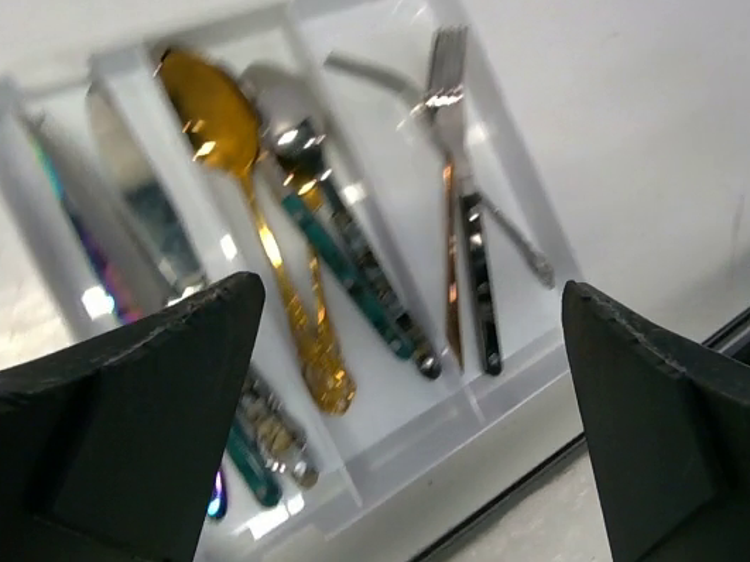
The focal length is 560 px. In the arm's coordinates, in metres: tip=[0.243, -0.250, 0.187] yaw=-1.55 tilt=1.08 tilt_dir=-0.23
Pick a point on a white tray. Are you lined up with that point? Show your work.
White tray: at (407, 421)
Where the gripper would land if lowered straight down: (290, 299)
Gap right in the picture: about 0.073 m
Gap up in the picture: about -0.072 m
Picture right, in the arm's axes = (cos(yaw), sin(yaw)) = (cos(-1.55), sin(-1.55)) = (0.021, -1.000)
Picture up, in the arm's axes = (-sin(yaw), cos(yaw)) = (1.000, 0.021)
Move = gap right * picture right + gap up * picture up = 0.073 * (0.021, -1.000) + (-0.072) * (1.000, 0.021) = (-0.070, -0.075) m
Goal = tip + move = (0.243, -0.250) + (-0.070, -0.075) = (0.173, -0.325) m
Length of the move = sqrt((-0.070)^2 + (-0.075)^2) = 0.103 m
Lined up (within 0.02 m)? 0.103 >= 0.02, so no
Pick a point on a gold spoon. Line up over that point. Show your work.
Gold spoon: at (219, 117)
Where the gripper would land if lowered straight down: (290, 299)
Gap right in the picture: about -0.043 m
Gap up in the picture: about 0.090 m
Picture right, in the arm's axes = (cos(yaw), sin(yaw)) = (cos(-1.55), sin(-1.55)) = (0.021, -1.000)
Picture up, in the arm's axes = (-sin(yaw), cos(yaw)) = (1.000, 0.021)
Move = gap right * picture right + gap up * picture up = -0.043 * (0.021, -1.000) + 0.090 * (1.000, 0.021) = (0.089, 0.045) m
Goal = tip + move = (0.243, -0.250) + (0.089, 0.045) = (0.332, -0.205) m
Length of the move = sqrt(0.089^2 + 0.045^2) = 0.100 m
Already lined up (within 0.02 m)? 0.100 >= 0.02, so no
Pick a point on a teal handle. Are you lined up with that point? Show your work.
Teal handle: at (319, 237)
Where the gripper would land if lowered straight down: (290, 299)
Gap right in the picture: about 0.013 m
Gap up in the picture: about 0.033 m
Picture right, in the arm's axes = (cos(yaw), sin(yaw)) = (cos(-1.55), sin(-1.55)) = (0.021, -1.000)
Picture up, in the arm's axes = (-sin(yaw), cos(yaw)) = (1.000, 0.021)
Move = gap right * picture right + gap up * picture up = 0.013 * (0.021, -1.000) + 0.033 * (1.000, 0.021) = (0.033, -0.012) m
Goal = tip + move = (0.243, -0.250) + (0.033, -0.012) = (0.276, -0.262) m
Length of the move = sqrt(0.033^2 + (-0.012)^2) = 0.035 m
Lined up (within 0.02 m)? 0.035 >= 0.02, so no
